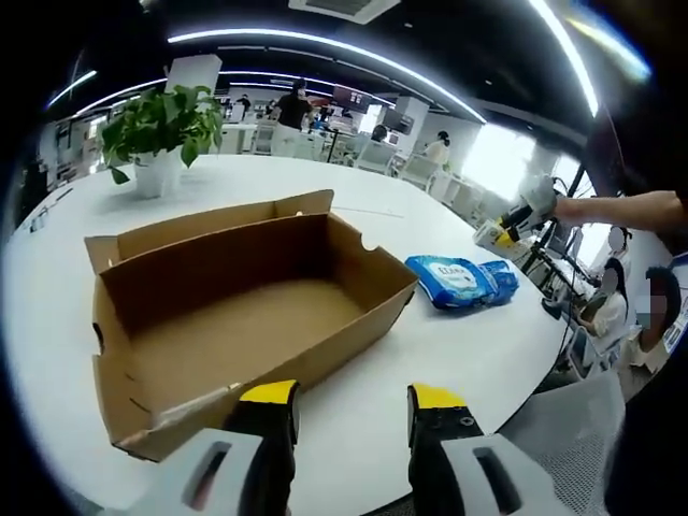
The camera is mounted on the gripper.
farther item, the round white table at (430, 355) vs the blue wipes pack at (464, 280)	The blue wipes pack
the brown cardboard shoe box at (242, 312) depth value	23.6 centimeters
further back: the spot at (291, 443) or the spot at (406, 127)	The spot at (406, 127)
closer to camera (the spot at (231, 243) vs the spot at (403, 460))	The spot at (403, 460)
